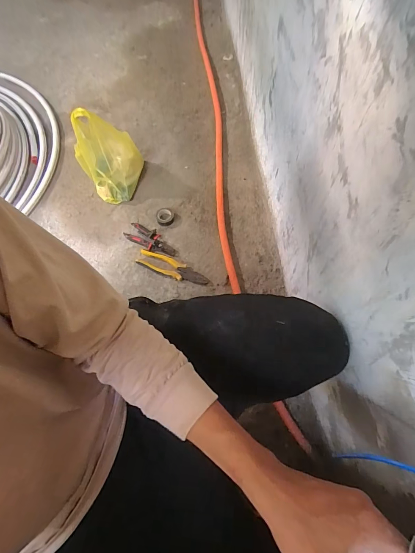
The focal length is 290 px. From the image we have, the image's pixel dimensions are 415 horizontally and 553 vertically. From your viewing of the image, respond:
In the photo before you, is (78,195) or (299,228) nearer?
(299,228)

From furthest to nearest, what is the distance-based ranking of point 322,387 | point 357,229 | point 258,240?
point 258,240, point 322,387, point 357,229

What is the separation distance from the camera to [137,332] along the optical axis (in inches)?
12.78

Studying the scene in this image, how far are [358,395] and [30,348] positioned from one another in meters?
0.45

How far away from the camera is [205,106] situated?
46.38 inches

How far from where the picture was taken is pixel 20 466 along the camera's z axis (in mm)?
283

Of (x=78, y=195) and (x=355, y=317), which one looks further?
(x=78, y=195)

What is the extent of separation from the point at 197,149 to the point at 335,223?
751mm

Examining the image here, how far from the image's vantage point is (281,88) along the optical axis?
0.69m

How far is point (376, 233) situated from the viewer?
1.178 ft

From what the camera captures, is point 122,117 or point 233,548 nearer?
point 233,548

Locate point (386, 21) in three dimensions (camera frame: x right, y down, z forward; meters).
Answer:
(0.185, -0.263, 0.304)

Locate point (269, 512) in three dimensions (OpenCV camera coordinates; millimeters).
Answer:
(51, 196, 245)

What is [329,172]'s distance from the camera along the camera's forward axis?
0.47m

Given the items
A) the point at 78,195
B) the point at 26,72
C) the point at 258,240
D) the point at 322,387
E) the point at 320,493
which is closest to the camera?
the point at 320,493

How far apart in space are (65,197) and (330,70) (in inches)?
34.41

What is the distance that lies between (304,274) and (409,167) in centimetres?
34.8

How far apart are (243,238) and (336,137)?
481 mm

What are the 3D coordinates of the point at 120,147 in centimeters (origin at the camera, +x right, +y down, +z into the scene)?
(-25.6, -38.1, 86.7)

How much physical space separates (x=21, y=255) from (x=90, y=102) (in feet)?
3.86

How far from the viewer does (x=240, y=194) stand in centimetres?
96.4

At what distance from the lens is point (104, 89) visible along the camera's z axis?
3.803 ft

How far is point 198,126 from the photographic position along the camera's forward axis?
1078 millimetres
